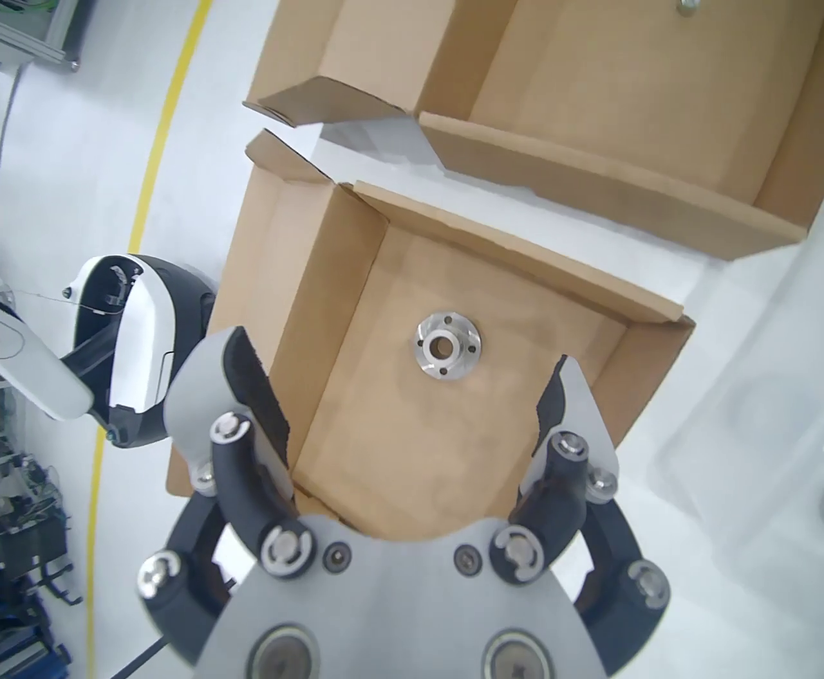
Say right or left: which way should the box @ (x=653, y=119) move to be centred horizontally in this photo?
Left.
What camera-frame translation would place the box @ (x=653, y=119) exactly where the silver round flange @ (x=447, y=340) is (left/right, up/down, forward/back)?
131 mm to the left / 147 mm down / 61 mm forward.
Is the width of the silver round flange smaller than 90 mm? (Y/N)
Y.
